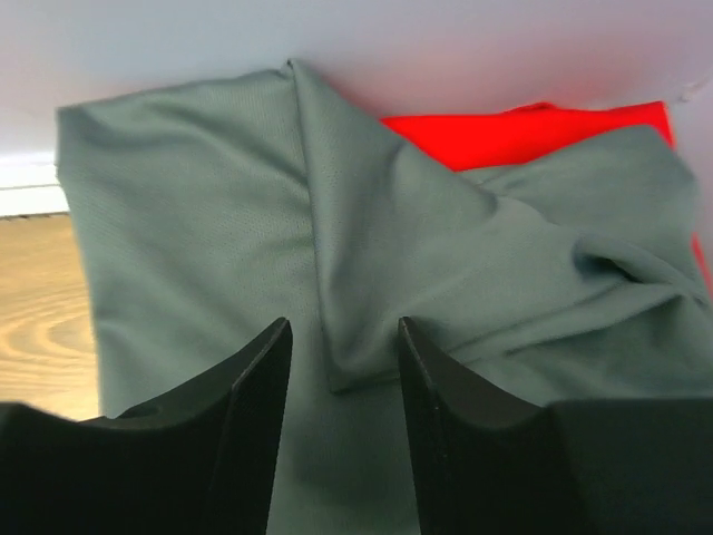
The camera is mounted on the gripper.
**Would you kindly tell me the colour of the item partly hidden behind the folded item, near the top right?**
Bright red

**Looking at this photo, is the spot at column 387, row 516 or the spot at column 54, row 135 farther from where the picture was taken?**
the spot at column 54, row 135

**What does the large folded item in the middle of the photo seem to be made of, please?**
Soft fabric

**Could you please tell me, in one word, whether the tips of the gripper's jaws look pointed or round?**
Pointed

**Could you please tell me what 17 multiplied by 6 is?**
102

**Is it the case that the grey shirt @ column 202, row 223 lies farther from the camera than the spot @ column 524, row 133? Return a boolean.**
false

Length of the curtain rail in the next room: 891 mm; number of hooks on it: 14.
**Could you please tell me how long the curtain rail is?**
891 mm

